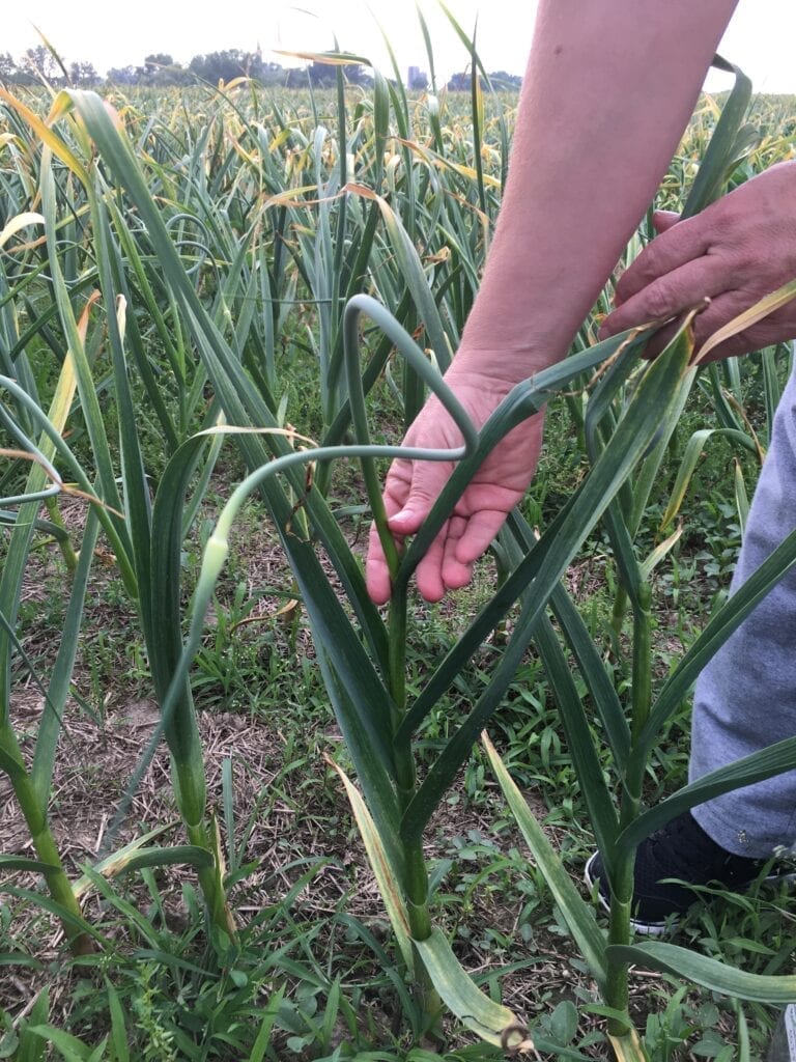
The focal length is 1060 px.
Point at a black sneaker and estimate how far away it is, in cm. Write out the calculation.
Location: (680, 867)
Endpoints: (600, 896), (765, 860)
Span in pixels = sqrt((765 - 600)^2 + (896 - 860)^2) = 169 px
Physical span: about 18.0 cm
Depth = focal length * physical span / span in pixels = 1060 * 18.0 / 169 = 112.9 cm
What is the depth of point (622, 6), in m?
0.816
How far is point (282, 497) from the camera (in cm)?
82.5
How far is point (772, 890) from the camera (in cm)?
114.3
